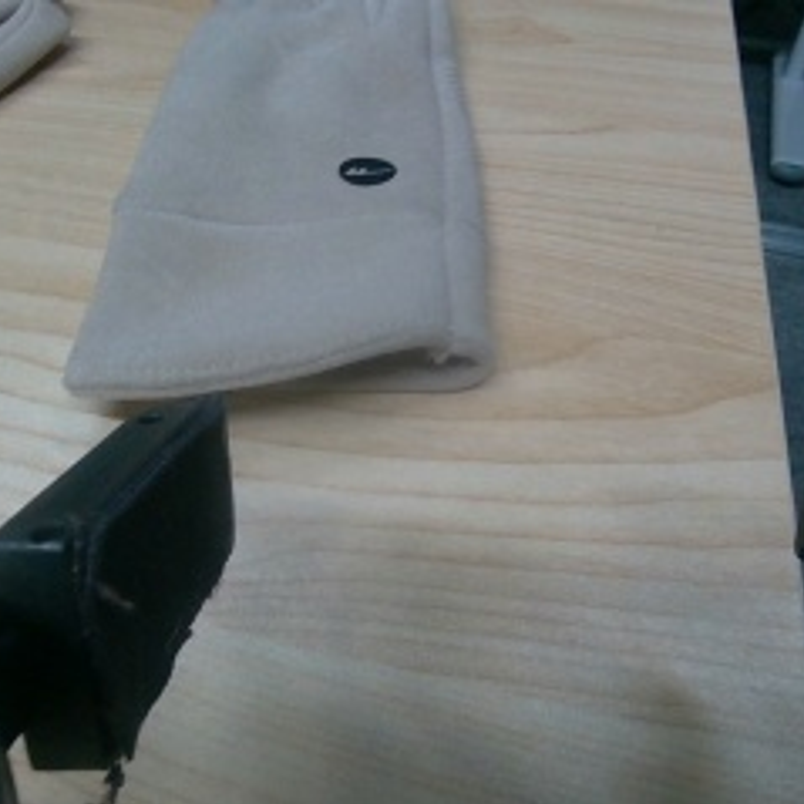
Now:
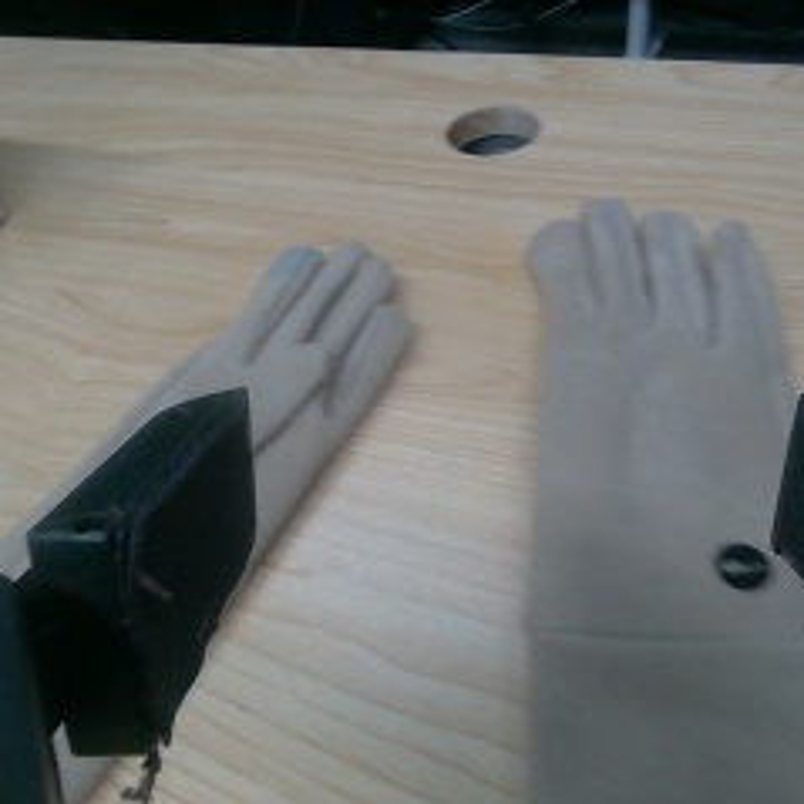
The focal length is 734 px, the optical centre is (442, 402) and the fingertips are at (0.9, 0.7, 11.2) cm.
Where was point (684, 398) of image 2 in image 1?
[338, 62]
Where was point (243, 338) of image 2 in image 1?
out of view
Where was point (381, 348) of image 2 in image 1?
[26, 33]
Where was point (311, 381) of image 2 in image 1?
out of view
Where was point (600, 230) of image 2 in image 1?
out of view
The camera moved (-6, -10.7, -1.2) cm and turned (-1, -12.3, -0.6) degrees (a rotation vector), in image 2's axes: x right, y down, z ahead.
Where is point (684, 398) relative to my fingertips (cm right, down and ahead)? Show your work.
Same point in image 1: (338, 62)
Lens distortion: small
Without the rotation = (338, 62) rotated by (1, 12.3, 0.6) degrees = (500, 48)
Disparity in y = 48 - 398 = -350 px
Pixels from centre = 48 - 402 = -354 px
Depth = (focal length · move down - pixels from centre · move ahead) / disparity = (734 · (-10.7) - (-354) · (-1.2)) / (-350) = (-7853.8 - 424.8) / (-350) = -8278.6 / (-350) = 23.7 cm
Right of the camera = (x - centre x) · depth / focal length = (684 - 442) · 23.7 / 734 = 7.8 cm
Down from the camera = (y - centre y) · depth / focal length = (398 - 402) · 23.7 / 734 = -0.1 cm
Offset = (right, down, depth) - fingertips = (7.8, -0.1, 23.7) - (0.9, 0.7, 11.2) = (6.9, -0.8, 12.5) cm
Between the fingers? no
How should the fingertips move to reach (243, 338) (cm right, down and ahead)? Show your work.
Same point in image 1: out of view, so can't triangulate
Depth by eye ≈ 28.4 cm
Right of the camera = (x - centre x) · depth / focal length = (243 - 442) · 28.4 / 734 = -7.7 cm
Down from the camera = (y - centre y) · depth / focal length = (338 - 402) · 28.4 / 734 = -2.5 cm
Offset = (right, down, depth) - fingertips = (-7.7, -2.5, 28.4) - (0.9, 0.7, 11.2) = (-8.6, -3.2, 17.2) cm
Between the fingers? no
